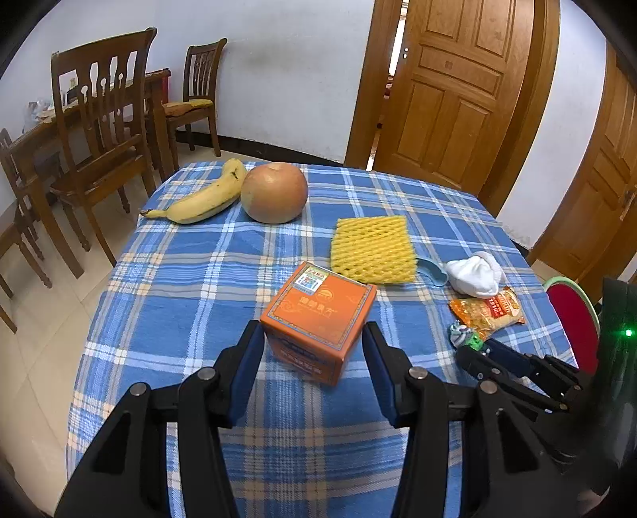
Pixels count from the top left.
Who is nearer to the camera, the spot at pixel (384, 74) or the spot at pixel (428, 194)? Use a full sentence.
Looking at the spot at pixel (384, 74) and the spot at pixel (428, 194), what sits nearer the lens is the spot at pixel (428, 194).

Next, the distance between the spot at pixel (223, 159) and the spot at pixel (340, 150). No need to be exact. Use a full sentence.
The estimated distance from the spot at pixel (340, 150) to the spot at pixel (223, 159) is 856 mm.

For this image, determine the depth of the spot at pixel (223, 159). No need to be exact. Use a full sentence.
Seen from the camera, the spot at pixel (223, 159) lies at a depth of 1590 mm.

